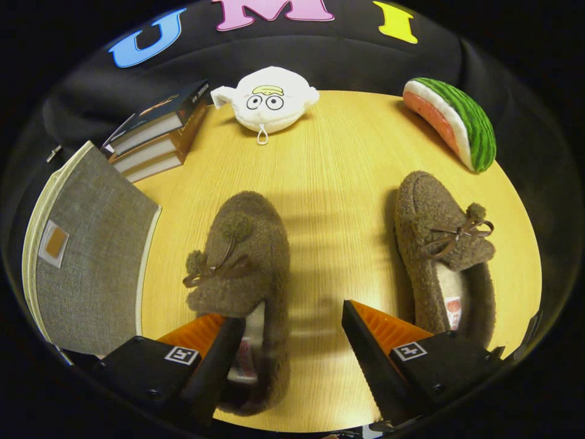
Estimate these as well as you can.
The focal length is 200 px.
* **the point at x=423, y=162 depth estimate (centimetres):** 26.8
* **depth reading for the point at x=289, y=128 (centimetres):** 34.6
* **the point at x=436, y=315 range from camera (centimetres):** 10.8
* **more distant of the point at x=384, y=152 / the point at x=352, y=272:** point at x=384, y=152
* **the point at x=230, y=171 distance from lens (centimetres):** 29.4
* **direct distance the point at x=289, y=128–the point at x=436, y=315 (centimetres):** 38.8
